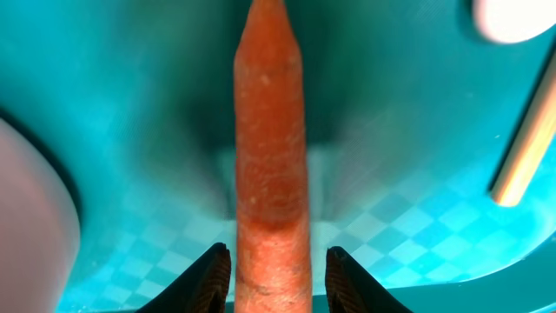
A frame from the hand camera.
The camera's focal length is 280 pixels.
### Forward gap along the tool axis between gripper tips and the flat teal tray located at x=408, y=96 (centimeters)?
Close to 0.8cm.

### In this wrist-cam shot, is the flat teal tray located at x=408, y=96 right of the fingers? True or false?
true

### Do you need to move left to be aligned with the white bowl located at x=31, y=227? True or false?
true

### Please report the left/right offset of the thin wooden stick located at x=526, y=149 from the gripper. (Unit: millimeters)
75mm right.

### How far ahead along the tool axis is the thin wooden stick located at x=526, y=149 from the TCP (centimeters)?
Roughly 0.6cm.

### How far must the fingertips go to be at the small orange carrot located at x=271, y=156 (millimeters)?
Distance is 41mm.

